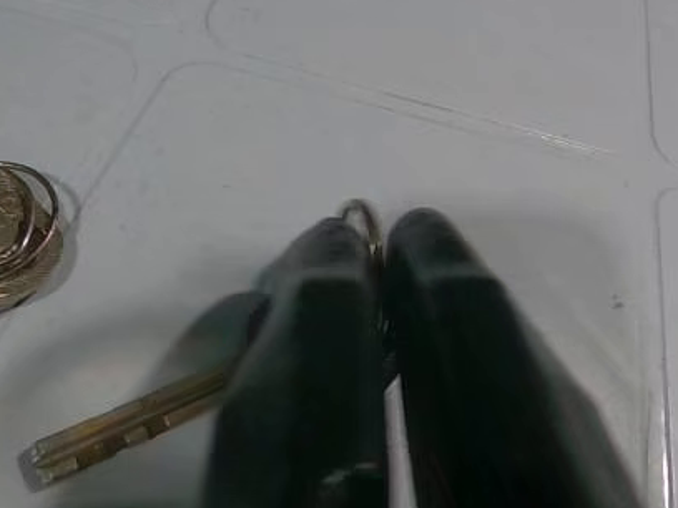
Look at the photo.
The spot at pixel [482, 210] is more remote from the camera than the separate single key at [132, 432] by 3.9 cm.
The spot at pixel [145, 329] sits 10.2 cm from the camera.
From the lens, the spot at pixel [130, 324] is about 10.1 cm away.
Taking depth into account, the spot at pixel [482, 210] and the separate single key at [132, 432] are 7.7 cm apart.
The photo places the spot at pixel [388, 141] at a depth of 13.7 cm.
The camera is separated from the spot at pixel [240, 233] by 11.5 cm.
